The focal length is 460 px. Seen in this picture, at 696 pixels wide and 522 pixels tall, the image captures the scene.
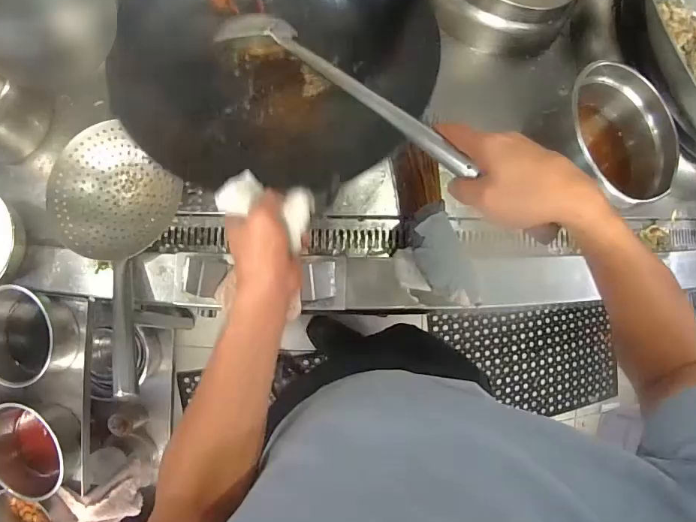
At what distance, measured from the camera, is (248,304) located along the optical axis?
0.406 metres

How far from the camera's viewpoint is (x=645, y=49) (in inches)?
27.36

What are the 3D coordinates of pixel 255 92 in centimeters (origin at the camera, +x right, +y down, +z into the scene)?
(-12.8, -24.1, 62.1)

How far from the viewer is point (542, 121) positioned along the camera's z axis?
0.764 m

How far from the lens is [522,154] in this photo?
1.084 ft

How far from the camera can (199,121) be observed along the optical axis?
57.6 cm

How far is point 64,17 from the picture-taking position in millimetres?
660

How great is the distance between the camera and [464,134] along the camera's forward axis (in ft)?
1.225

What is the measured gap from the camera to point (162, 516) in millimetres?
318

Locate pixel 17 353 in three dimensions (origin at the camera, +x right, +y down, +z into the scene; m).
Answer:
(-0.520, 0.169, 0.596)

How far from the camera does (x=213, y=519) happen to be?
33.6cm

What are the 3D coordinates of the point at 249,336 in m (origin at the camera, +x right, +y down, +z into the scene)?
(-0.085, 0.068, 0.398)

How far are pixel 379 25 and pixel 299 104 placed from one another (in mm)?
163

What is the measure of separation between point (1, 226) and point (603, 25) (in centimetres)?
117.0
